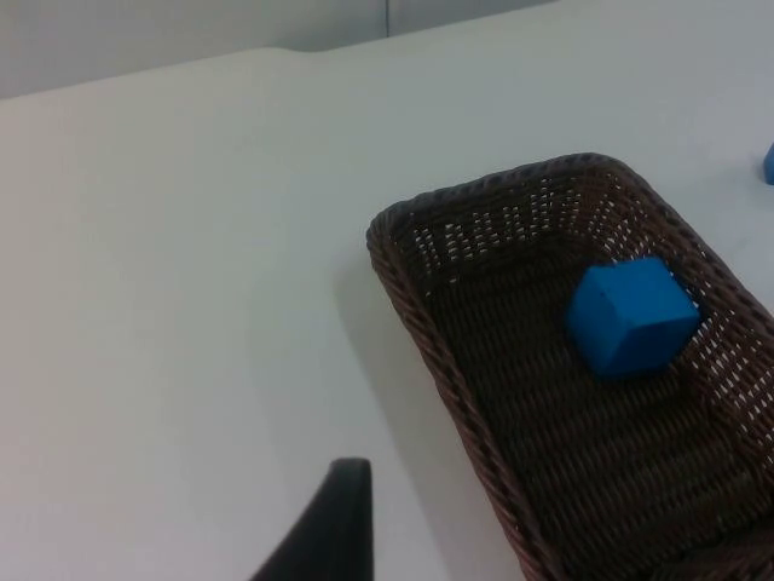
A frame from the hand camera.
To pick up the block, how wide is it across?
7.2 centimetres.
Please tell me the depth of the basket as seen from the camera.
42.4 centimetres.
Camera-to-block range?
43.1 centimetres.
